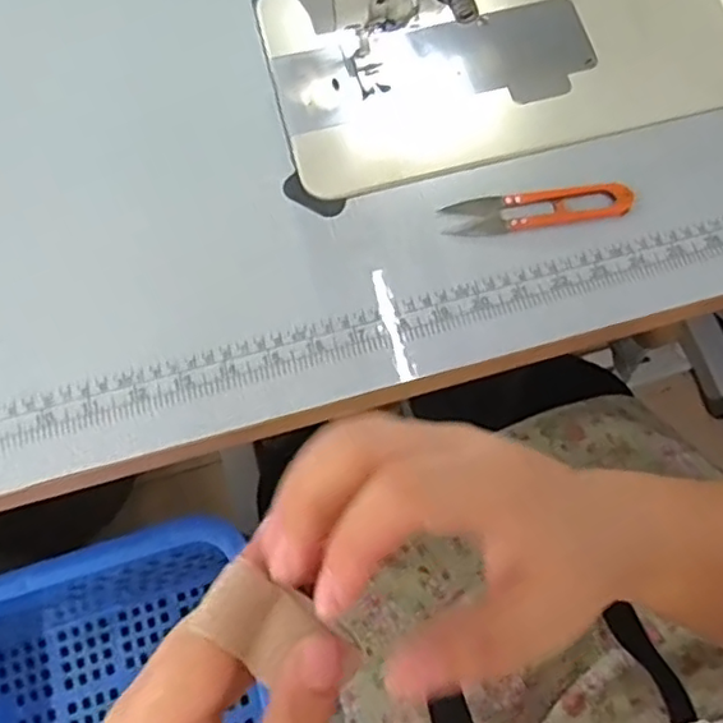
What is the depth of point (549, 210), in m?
0.45
